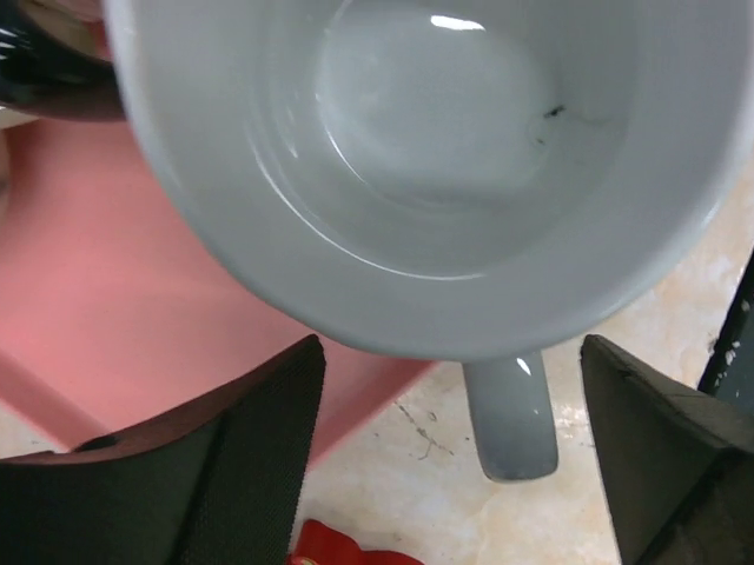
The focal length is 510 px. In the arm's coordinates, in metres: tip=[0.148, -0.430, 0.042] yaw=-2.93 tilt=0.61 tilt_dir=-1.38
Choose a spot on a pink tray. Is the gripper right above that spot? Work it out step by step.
Pink tray: at (101, 323)
Spot straight below the gripper: (451, 319)
Error right in the image ~ -0.119 m
Error up in the image ~ 0.000 m
Image right, in the arm's axes = (cos(yaw), sin(yaw)) = (cos(-2.93), sin(-2.93)) = (-0.978, -0.210)
Image up, in the arm's axes = (-sin(yaw), cos(yaw)) = (0.210, -0.978)
Move = error right * image right + error up * image up = -0.119 * (-0.978, -0.210) + 0.000 * (0.210, -0.978) = (0.116, 0.025) m
Goal = tip + move = (0.148, -0.430) + (0.116, 0.025) = (0.264, -0.405) m
Distance to move = sqrt(0.116**2 + 0.025**2) = 0.119 m
Lined up (within 0.02 m)? 0.119 >= 0.02, so no
